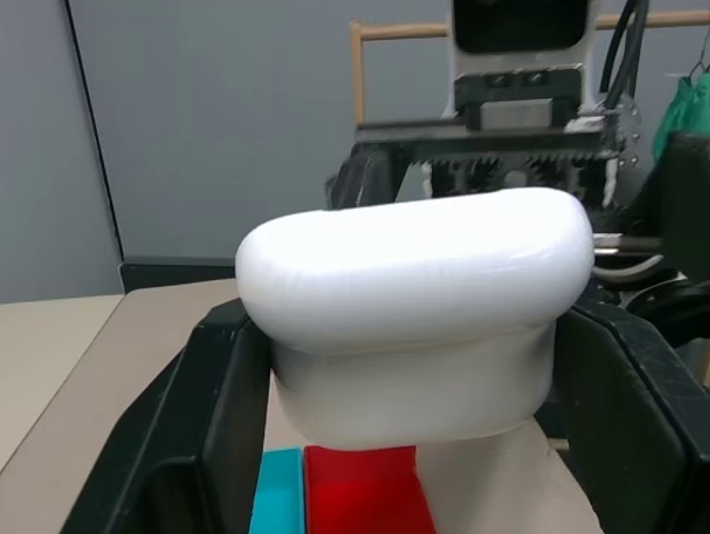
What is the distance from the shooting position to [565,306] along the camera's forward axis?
0.079m

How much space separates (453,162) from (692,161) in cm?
6.1

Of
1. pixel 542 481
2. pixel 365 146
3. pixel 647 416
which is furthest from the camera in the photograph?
pixel 542 481

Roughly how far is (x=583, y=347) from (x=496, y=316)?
0.017 meters

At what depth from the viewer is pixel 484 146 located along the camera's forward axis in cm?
15.2

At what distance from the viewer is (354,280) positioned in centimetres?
7.4

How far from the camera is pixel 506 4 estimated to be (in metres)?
0.152

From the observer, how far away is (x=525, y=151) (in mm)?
150

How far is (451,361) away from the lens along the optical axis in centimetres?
8.7

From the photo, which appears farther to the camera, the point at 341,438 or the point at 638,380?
the point at 341,438

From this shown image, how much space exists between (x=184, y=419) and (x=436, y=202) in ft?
0.157

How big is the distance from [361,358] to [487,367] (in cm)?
2.0

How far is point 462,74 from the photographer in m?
0.165

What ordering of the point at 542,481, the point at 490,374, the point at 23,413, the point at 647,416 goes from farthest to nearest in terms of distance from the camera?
the point at 23,413, the point at 542,481, the point at 490,374, the point at 647,416

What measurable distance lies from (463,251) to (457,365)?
2.2 cm

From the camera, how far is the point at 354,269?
0.075 meters

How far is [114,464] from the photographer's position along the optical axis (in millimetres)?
61

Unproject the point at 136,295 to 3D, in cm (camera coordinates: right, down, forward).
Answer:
(-26.7, 3.5, 65.8)

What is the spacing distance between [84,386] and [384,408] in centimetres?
46.1

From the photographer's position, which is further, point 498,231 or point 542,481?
point 542,481

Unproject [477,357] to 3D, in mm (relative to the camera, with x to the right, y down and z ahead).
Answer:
(20, 15, 86)

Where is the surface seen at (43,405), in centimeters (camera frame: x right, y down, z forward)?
(-26.2, 11.7, 44.8)

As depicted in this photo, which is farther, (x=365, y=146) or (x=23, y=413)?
(x=23, y=413)
